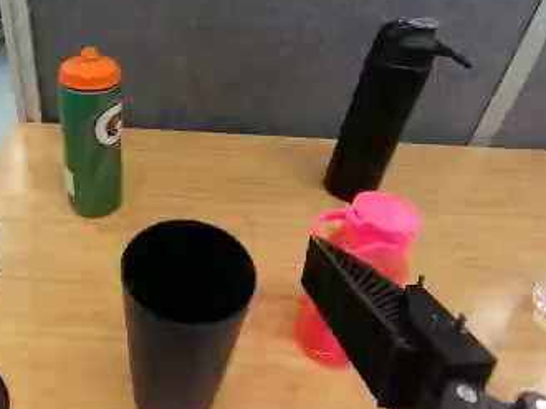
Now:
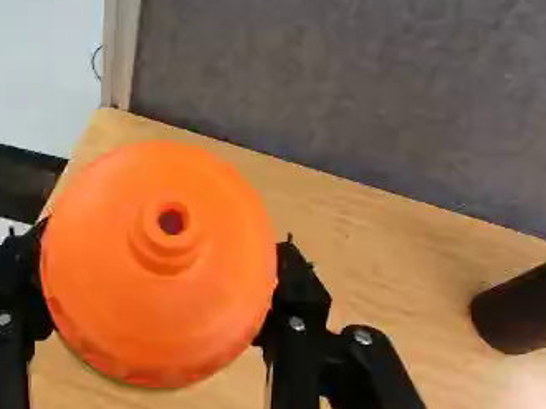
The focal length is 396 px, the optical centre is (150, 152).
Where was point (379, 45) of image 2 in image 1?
[195, 19]
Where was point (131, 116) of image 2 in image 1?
[44, 124]
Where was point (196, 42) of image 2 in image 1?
[77, 49]
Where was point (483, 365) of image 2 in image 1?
hidden
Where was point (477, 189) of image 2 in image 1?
[313, 117]
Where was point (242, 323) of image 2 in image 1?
moved
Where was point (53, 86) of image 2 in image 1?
out of view
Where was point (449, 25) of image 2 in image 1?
out of view
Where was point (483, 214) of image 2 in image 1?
[329, 138]
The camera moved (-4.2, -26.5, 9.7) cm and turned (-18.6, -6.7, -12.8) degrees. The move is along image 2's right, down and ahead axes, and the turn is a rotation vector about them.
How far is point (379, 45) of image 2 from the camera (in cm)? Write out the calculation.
Same point in image 1: (195, 19)
Lens distortion: small
Corrected for the turn = (195, 19) rotated by (18.6, 6.7, 12.8) degrees = (307, -130)
Disparity in y = -130 - 45 = -175 px
Pixels from centre = -130 - 152 = -282 px
Depth = (focal length · move down - pixels from centre · move ahead) / disparity = (396 · (-26.5) - (-282) · 9.7) / (-175) = (-10494 - (-2735.4)) / (-175) = -7758.6 / (-175) = 44.3 cm
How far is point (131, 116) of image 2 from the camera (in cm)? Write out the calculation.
Same point in image 1: (44, 124)
Lens distortion: small
Corrected for the turn = (44, 124) rotated by (18.6, 6.7, 12.8) degrees = (110, -30)
Disparity in y = -30 - 116 = -146 px
Pixels from centre = -30 - 152 = -182 px
Depth = (focal length · move down - pixels from centre · move ahead) / disparity = (396 · (-26.5) - (-182) · 9.7) / (-146) = (-10494 - (-1765.4)) / (-146) = -8728.6 / (-146) = 59.8 cm
